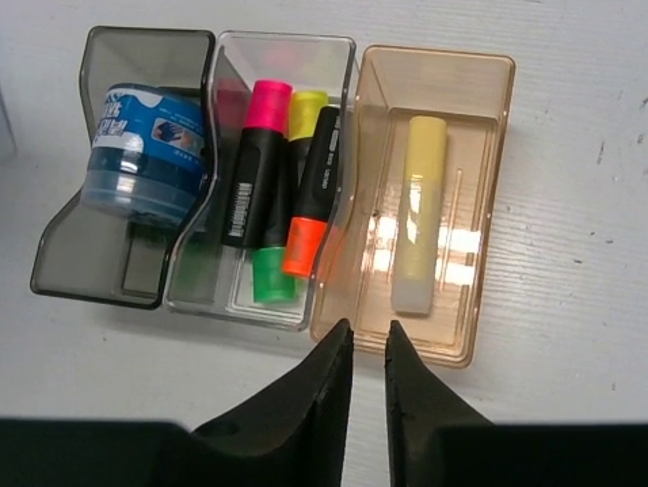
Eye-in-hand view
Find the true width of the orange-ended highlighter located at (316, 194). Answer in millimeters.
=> 20 millimeters.
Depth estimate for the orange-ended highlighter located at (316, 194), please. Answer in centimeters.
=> 30.7 centimeters.
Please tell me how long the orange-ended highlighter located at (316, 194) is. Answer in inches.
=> 4.1 inches.
